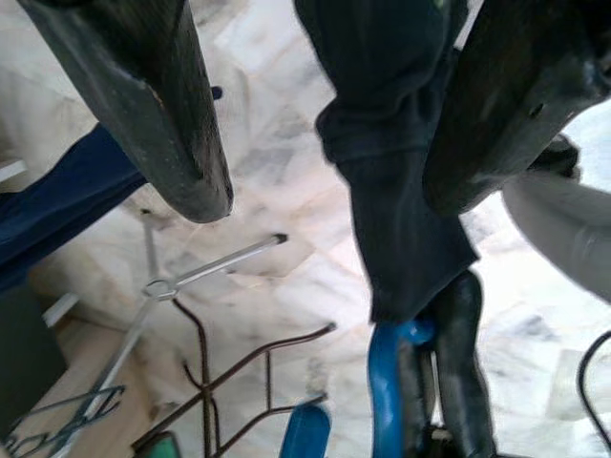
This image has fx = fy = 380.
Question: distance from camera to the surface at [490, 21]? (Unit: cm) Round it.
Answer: 7 cm.

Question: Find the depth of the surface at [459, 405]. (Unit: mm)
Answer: 180 mm.

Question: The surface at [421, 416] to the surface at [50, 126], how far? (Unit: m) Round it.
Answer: 1.25 m.

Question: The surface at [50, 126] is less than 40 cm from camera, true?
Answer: No.

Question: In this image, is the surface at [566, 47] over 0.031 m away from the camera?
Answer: Yes.

